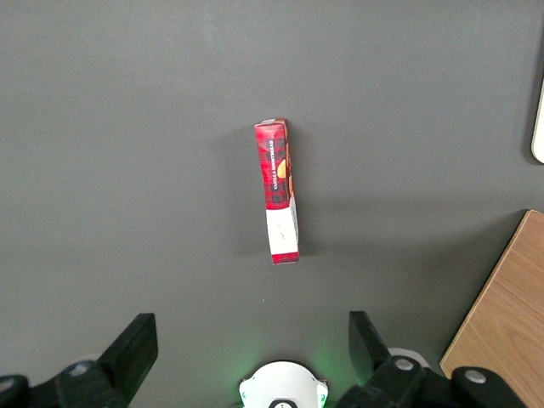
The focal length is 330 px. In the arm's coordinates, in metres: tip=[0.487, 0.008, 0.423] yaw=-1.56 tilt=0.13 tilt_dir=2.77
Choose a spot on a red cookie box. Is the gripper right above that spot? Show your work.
Red cookie box: pixel (279, 192)
Spot straight below the gripper: (275, 182)
Gap right in the picture ≈ 0.006 m
Gap up in the picture ≈ -0.016 m
Picture right, in the arm's axes = (cos(yaw), sin(yaw)) = (cos(-1.56), sin(-1.56)) = (0.011, -1.000)
Picture up, in the arm's axes = (-sin(yaw), cos(yaw)) = (1.000, 0.011)
Move = gap right · picture right + gap up · picture up = 0.006 · (0.011, -1.000) + (-0.016) · (1.000, 0.011) = (-0.016, -0.006) m
Target = tip + move = (0.487, 0.008) + (-0.016, -0.006) = (0.471, 0.002) m
Distance to move = √((-0.016)² + (-0.006)²) = 0.017 m
Lined up (within 0.02 m)? 0.017 < 0.02, so yes
